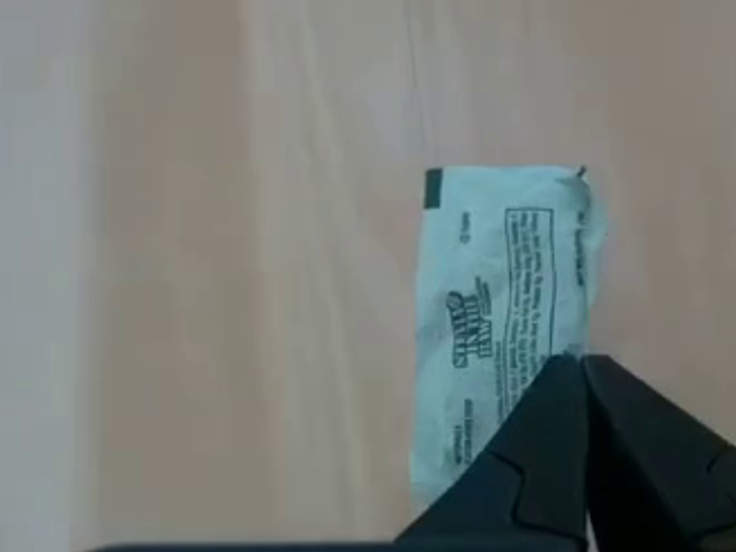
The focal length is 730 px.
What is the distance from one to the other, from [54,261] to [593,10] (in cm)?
14.8

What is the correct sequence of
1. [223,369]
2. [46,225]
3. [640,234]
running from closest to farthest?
[640,234], [223,369], [46,225]

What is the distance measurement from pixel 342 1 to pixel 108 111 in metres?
0.07

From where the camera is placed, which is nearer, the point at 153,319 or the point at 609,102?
the point at 609,102

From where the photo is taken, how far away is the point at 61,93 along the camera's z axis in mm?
212

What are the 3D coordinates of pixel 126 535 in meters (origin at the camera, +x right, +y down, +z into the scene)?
(-0.052, 0.057, 0.174)

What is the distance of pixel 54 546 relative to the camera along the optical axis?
0.18m

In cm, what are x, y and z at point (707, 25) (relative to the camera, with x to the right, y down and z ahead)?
(7.9, -5.9, 15.7)

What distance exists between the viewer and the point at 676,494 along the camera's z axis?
0.06m

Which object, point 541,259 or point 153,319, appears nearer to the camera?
point 541,259

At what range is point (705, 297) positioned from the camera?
144mm

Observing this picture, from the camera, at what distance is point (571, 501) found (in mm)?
62

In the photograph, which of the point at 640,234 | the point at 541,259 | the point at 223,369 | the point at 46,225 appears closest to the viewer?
the point at 541,259

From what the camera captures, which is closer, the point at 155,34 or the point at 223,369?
the point at 223,369

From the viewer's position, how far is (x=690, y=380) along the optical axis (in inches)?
5.56

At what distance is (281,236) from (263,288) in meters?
0.01

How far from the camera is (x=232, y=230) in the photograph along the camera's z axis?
0.606 ft

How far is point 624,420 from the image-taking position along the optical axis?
3.08 inches

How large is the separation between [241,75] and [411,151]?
0.05 meters

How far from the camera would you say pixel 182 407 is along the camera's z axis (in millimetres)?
177

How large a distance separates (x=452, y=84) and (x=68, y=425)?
0.397ft

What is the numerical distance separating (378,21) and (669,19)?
7.3 centimetres

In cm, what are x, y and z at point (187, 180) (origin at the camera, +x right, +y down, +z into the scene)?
(-4.4, -2.4, 19.2)
